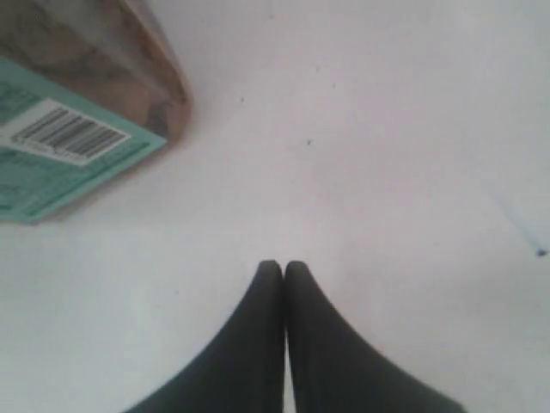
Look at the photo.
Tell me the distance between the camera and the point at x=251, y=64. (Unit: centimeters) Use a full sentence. The camera's distance to the point at x=251, y=64 comes out to 17.3 centimeters.
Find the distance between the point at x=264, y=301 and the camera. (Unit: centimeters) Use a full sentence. Seen from the camera, the point at x=264, y=301 lies at a depth of 9.5 centimeters.
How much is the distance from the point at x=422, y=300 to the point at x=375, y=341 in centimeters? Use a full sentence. The Euclidean distance from the point at x=422, y=300 to the point at x=375, y=341 measures 2.1 centimeters.
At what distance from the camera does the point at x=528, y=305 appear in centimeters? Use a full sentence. The image puts the point at x=528, y=305 at a depth of 13.8 centimeters.
